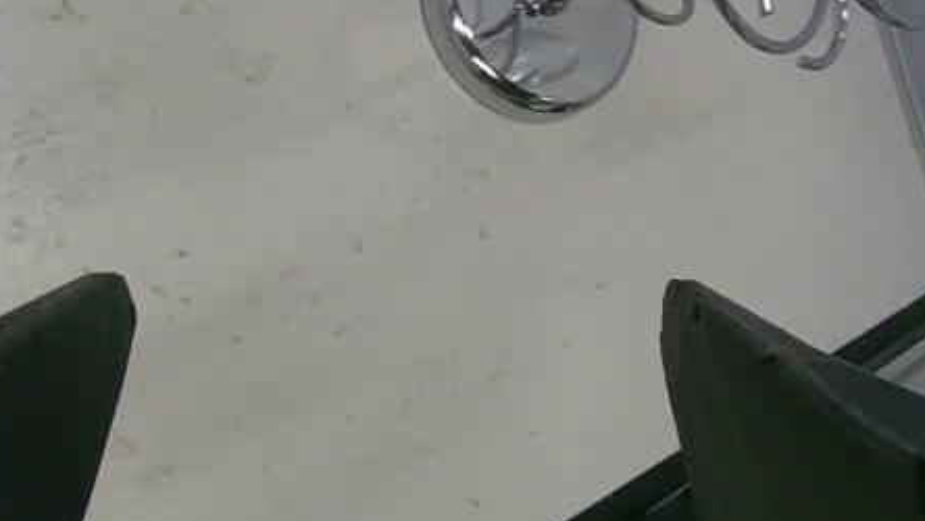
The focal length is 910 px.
<question>If we only count the gripper's forward direction, how far is the rack at [530, 13] from the fingertips? A rough figure will do.</question>
<answer>34 centimetres</answer>
<question>Which way to the rack at [530, 13] from the tool tip, left or right?</question>
<answer>right</answer>
